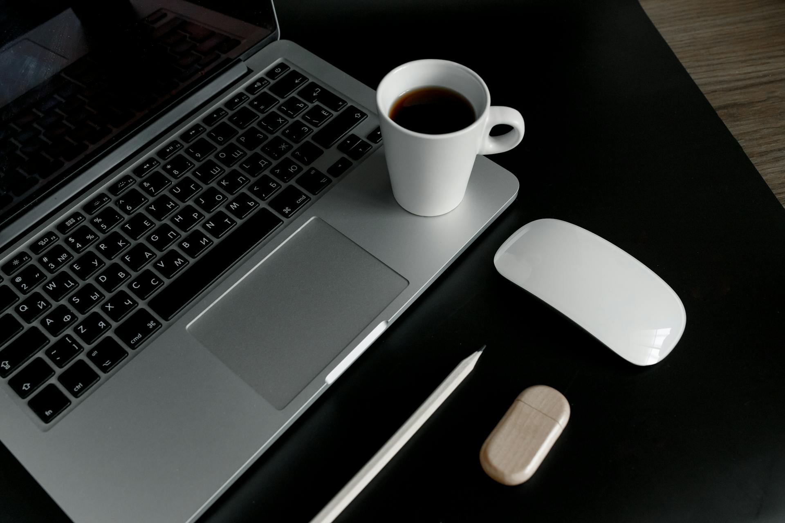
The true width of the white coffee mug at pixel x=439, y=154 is 81 mm.
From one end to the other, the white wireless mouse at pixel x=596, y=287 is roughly 102 mm.
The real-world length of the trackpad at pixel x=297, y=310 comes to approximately 96 mm.
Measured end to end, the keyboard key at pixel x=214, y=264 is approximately 84 mm.
